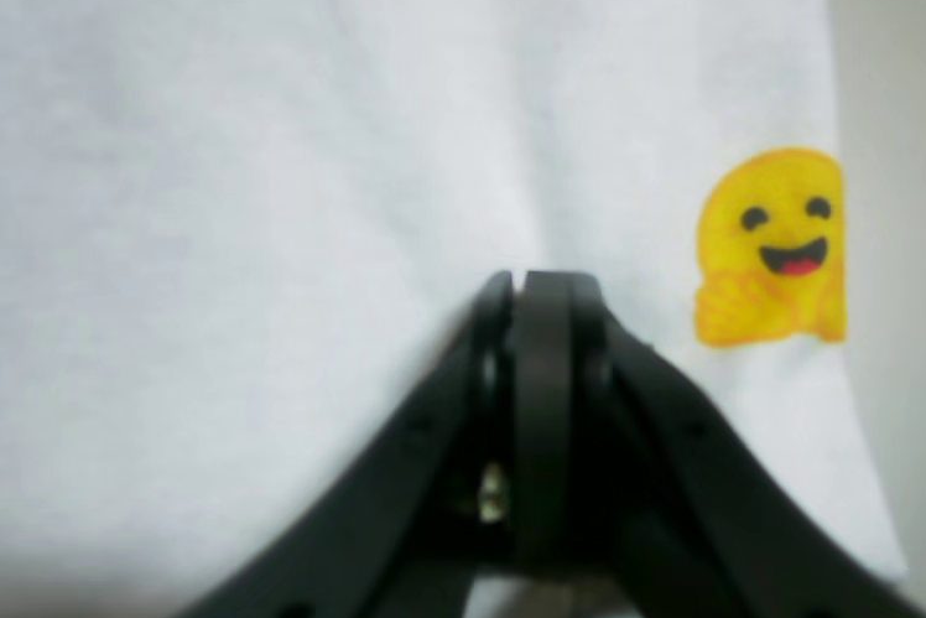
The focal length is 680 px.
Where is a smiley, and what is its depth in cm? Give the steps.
Location: (774, 247)
Edges: (768, 153), (770, 340)
Size in the image = sqrt((770 - 768)**2 + (340 - 153)**2) = 187 px
Actual size ~ 3.8 cm
Distance = focal length * actual size / size in the image = 680 * 3.8 / 187 = 13.8 cm
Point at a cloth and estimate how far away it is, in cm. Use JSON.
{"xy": [135, 181], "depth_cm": 11.4}
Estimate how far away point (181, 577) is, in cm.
11.1
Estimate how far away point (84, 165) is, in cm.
11.3
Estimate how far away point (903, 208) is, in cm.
14.3
